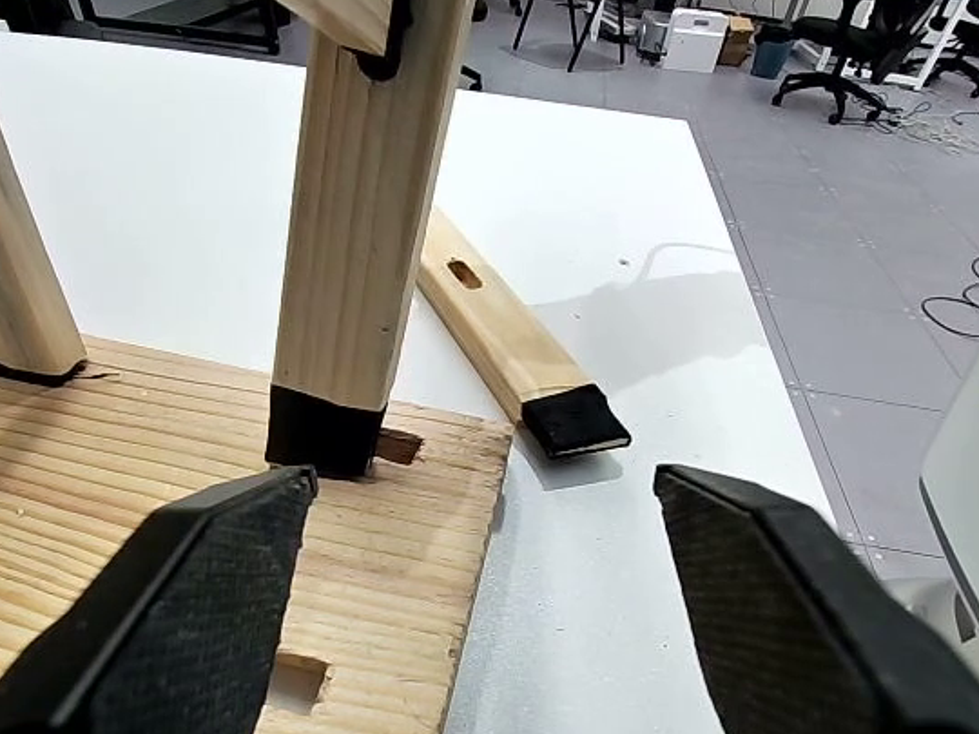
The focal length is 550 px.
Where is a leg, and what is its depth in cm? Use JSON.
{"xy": [365, 182], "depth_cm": 15.0}
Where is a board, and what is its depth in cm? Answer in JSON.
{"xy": [9, 488], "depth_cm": 17.9}
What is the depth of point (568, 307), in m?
0.33
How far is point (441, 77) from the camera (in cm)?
13.8
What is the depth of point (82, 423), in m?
0.20
